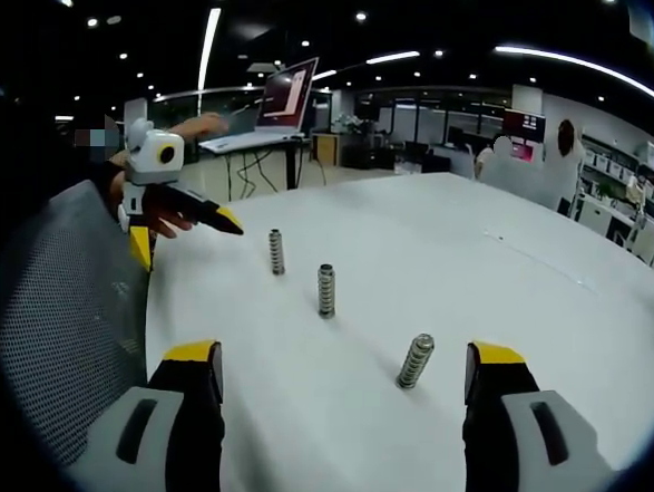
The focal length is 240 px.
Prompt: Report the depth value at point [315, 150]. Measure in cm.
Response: 517.8

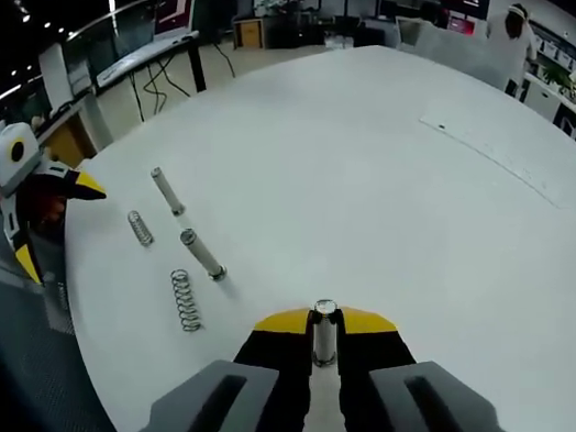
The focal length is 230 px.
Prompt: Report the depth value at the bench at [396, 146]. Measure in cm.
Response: 28.1

